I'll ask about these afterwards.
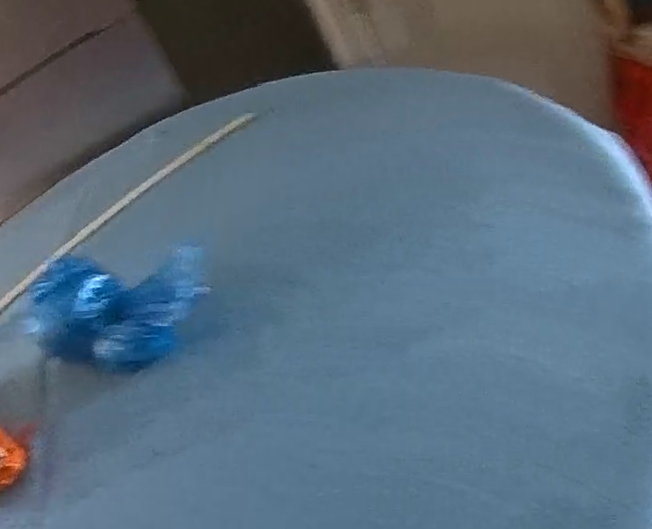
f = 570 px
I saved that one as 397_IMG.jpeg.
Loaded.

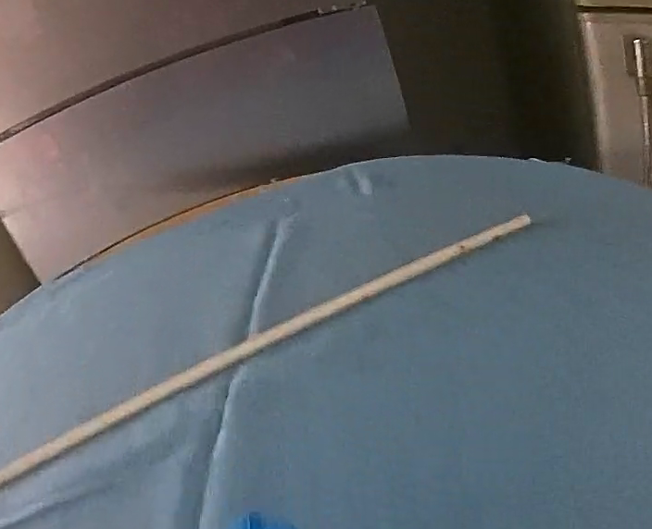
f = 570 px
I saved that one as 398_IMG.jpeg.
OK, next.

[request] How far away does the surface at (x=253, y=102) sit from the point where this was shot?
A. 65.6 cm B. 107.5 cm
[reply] A.
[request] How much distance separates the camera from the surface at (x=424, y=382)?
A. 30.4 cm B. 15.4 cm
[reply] A.
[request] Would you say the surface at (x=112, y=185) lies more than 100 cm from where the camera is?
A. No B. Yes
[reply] A.
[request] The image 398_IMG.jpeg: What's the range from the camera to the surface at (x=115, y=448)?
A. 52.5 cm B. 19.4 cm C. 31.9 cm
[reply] C.
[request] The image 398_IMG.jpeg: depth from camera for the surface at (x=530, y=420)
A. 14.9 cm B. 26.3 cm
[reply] B.
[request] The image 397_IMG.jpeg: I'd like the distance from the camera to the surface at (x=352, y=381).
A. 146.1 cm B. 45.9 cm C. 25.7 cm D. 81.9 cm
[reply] C.
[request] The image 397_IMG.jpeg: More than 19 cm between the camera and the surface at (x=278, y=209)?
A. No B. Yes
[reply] B.
